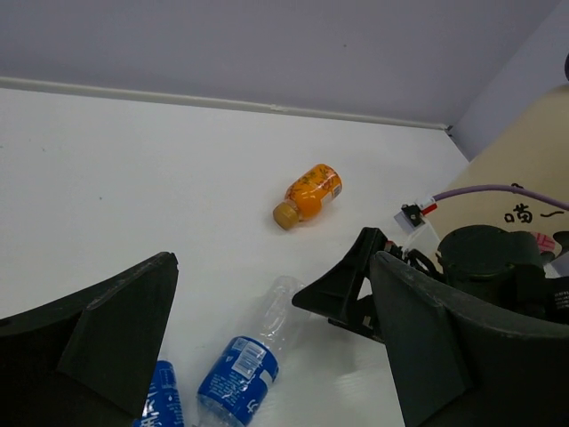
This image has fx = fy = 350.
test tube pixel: no test tube visible
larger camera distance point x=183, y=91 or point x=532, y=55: point x=532, y=55
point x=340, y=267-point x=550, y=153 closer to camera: point x=340, y=267
